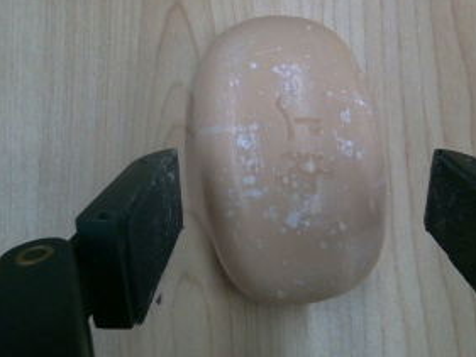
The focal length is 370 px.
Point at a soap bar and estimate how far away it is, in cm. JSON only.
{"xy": [290, 149], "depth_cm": 10.4}
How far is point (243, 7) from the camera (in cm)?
13.9
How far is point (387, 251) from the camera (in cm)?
13.1
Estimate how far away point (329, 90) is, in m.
0.109
